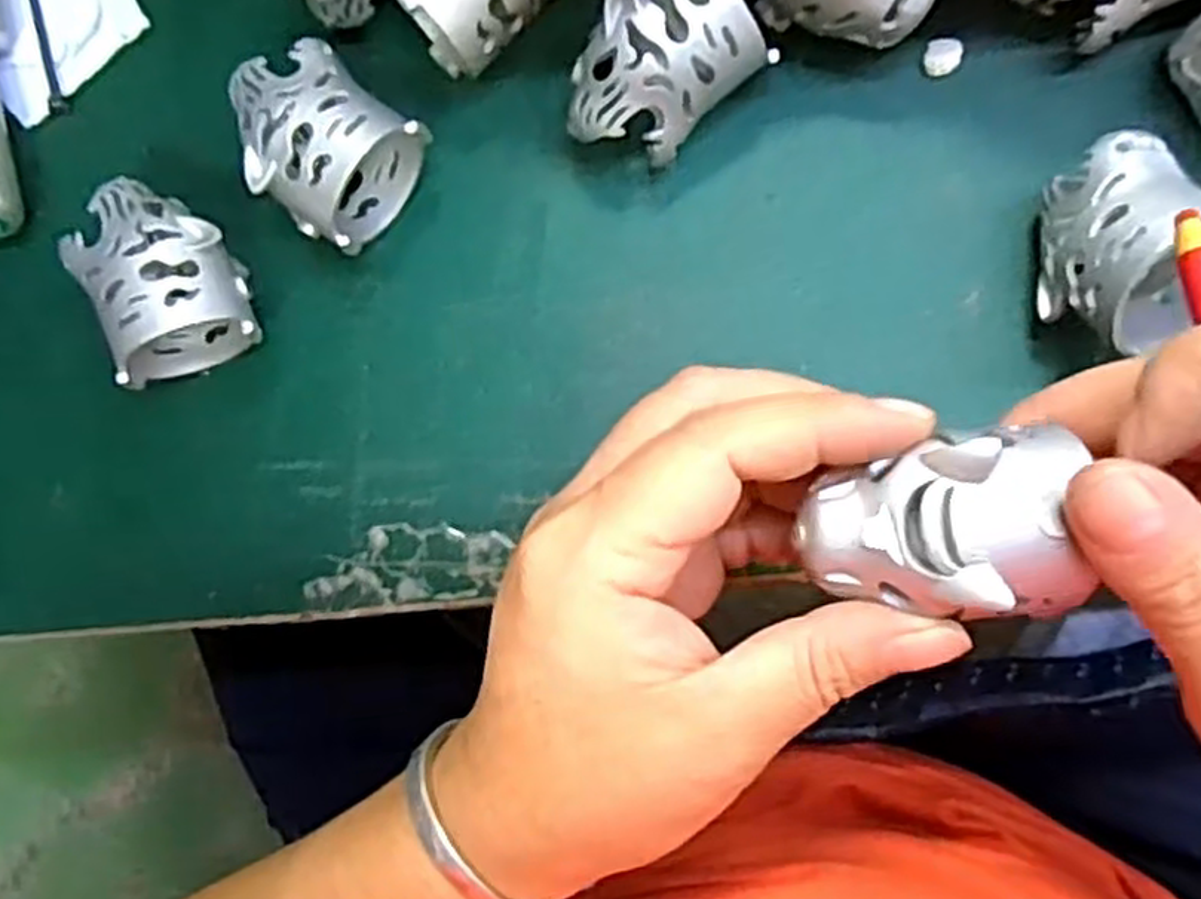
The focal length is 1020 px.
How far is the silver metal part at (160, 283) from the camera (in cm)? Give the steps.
Opposite edges: (117, 176), (205, 373)
Actual span ~ 6.2 cm
Apparent span = sqrt((205 - 117)**2 + (373 - 176)**2) = 216 px
Distance from the camera = focal length * actual span / apparent span = 1020 * 6.2 / 216 = 29.3 cm
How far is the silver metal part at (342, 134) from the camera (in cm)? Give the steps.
Opposite edges: (234, 71), (400, 214)
Actual span ~ 6.2 cm
Apparent span = sqrt((400 - 234)**2 + (214 - 71)**2) = 219 px
Distance from the camera = focal length * actual span / apparent span = 1020 * 6.2 / 219 = 28.9 cm
